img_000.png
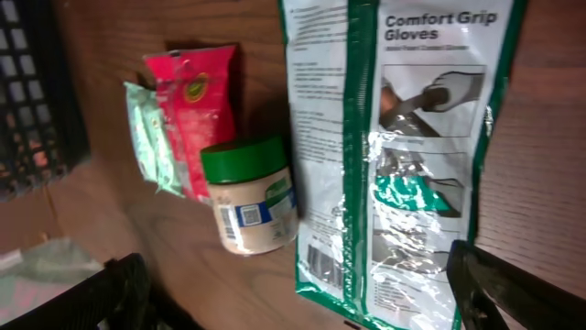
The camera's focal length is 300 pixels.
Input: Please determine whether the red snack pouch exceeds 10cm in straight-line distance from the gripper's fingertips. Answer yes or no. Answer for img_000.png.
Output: Yes
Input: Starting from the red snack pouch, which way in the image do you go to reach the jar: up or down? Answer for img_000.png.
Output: Down
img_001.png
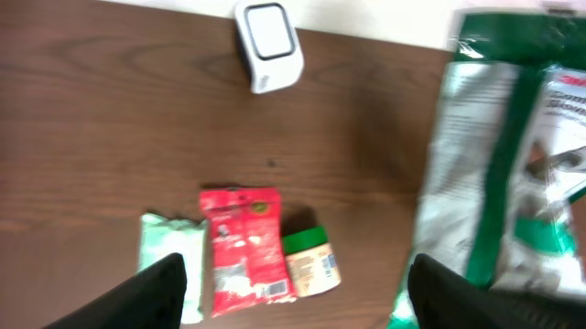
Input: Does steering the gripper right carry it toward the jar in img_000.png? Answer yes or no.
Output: No
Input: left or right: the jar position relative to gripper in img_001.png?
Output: Right
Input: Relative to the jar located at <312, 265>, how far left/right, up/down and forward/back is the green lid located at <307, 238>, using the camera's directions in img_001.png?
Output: Left: 0.6cm / up: 3.2cm / forward: 1.1cm
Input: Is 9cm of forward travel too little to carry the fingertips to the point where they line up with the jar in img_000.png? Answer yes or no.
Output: Yes
